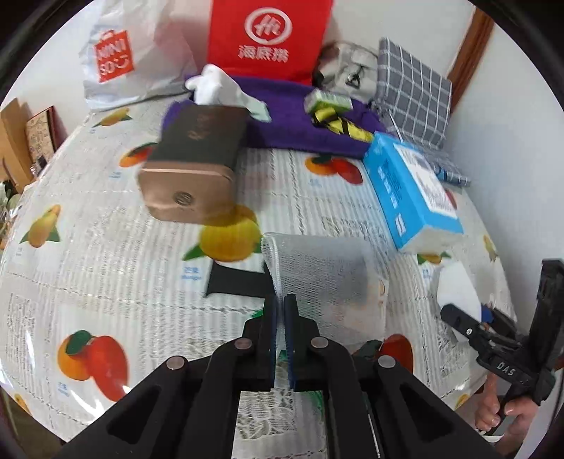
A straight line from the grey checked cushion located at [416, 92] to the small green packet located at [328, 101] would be twenty-five centimetres long.
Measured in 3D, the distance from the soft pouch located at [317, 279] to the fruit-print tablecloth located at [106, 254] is nineteen centimetres.
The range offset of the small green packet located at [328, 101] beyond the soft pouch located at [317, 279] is fifteen centimetres.
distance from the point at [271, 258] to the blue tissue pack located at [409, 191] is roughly seventeen centimetres
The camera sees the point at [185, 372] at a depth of six centimetres.
